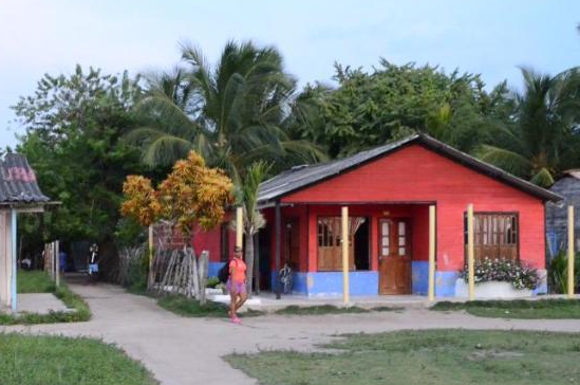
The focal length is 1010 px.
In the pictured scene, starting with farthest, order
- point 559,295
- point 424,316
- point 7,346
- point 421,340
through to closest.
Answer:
1. point 559,295
2. point 424,316
3. point 421,340
4. point 7,346

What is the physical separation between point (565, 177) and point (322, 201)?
9428 millimetres

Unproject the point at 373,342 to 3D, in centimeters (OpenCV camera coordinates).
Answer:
(139, 252, 1708)

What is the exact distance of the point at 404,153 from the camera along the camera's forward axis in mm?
26270

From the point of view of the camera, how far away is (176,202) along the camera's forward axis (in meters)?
24.1

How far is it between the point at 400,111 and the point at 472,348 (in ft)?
69.4

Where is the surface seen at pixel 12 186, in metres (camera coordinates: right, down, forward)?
(-6.41, -0.14, 22.79)

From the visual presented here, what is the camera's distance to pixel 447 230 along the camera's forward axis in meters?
26.7

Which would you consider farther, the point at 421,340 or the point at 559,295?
the point at 559,295

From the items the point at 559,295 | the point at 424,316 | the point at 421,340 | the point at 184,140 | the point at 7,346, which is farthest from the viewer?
the point at 184,140

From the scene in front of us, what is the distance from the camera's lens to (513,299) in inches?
1004

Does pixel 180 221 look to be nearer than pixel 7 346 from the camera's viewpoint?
No

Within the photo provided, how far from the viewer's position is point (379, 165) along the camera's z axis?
85.5 feet

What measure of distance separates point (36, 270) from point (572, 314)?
2941 cm

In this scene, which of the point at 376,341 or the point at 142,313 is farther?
the point at 142,313

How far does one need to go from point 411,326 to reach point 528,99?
18.0 meters

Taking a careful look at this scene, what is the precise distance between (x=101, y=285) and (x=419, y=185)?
50.5 feet

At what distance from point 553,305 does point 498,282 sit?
5.77ft

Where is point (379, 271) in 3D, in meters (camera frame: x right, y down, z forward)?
(2.37, 2.11, 27.11)

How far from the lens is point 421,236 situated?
27.1 meters

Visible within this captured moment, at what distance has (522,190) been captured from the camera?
1079 inches

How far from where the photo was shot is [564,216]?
3044cm

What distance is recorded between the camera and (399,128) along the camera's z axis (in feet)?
119
